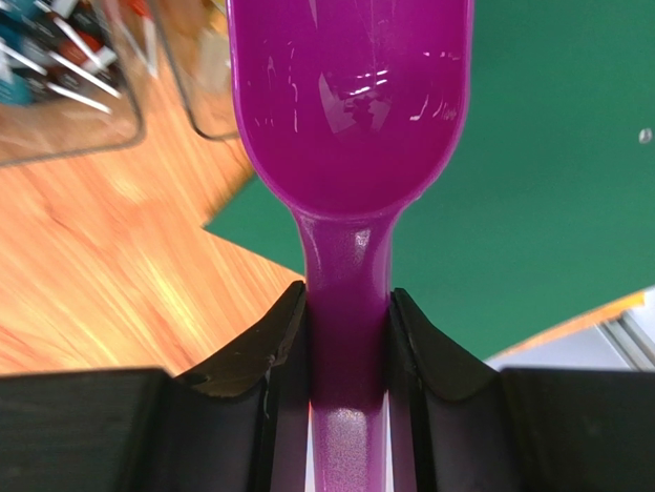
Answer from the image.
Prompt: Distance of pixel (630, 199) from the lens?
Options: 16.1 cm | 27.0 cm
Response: 27.0 cm

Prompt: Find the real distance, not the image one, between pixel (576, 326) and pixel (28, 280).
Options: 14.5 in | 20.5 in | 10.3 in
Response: 20.5 in

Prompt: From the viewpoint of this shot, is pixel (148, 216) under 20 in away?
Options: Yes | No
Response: Yes

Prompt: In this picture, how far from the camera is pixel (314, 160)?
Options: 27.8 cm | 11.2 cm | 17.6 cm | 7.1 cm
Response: 11.2 cm

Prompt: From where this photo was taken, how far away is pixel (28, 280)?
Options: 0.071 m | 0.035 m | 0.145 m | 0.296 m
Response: 0.296 m

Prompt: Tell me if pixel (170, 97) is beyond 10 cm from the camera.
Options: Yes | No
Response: Yes

